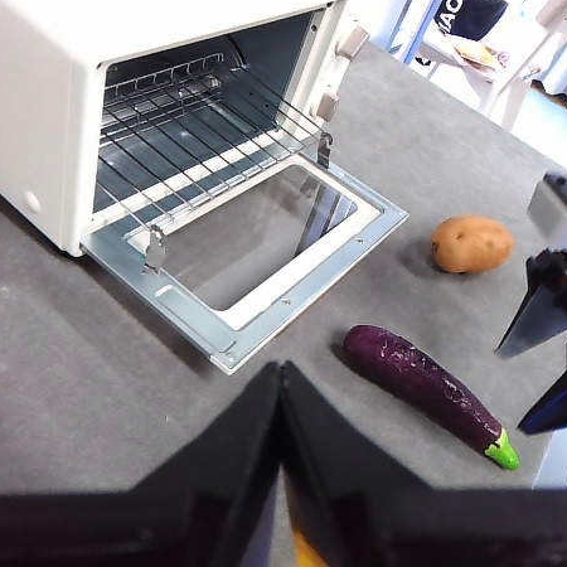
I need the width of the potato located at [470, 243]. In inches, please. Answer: 2.5
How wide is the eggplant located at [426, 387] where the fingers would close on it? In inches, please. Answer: 1.6
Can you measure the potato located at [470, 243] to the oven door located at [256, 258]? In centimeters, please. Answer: 22.5
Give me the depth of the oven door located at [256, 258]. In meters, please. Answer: 0.555
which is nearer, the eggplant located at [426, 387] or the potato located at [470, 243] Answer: eggplant
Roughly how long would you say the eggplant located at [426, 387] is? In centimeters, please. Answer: 15.7
